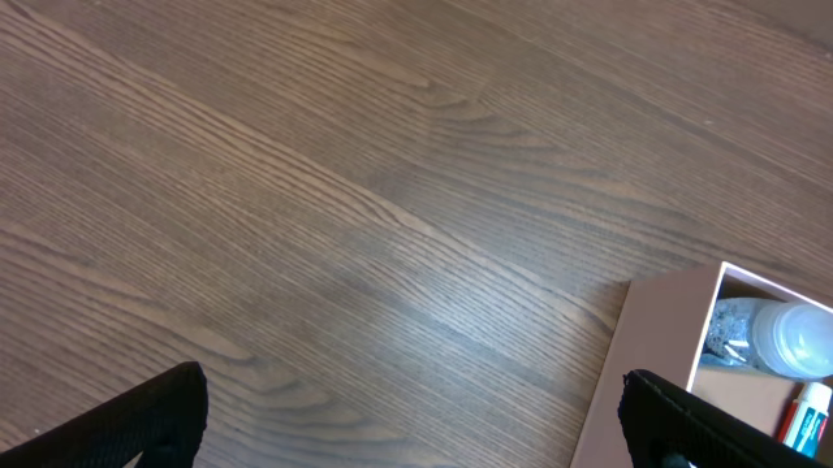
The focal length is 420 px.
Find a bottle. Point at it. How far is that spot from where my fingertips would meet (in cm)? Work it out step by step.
Where the fingertips would meet: at (414, 384), depth: about 9.5 cm
Bottle: at (768, 336), depth: about 24.1 cm
Forward = object depth - fingertip depth = 24.1 - 9.5 = 14.6 cm
Right of the fingertips: about 20.3 cm
Down from the fingertips: about 2.4 cm
Total distance = sqrt(forward^2 + right^2 + down^2) = sqrt(14.6^2 + 20.3^2 + 2.4^2) = 25.1 cm
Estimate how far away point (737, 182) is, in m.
0.401
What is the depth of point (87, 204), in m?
0.343
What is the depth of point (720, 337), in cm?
26.1
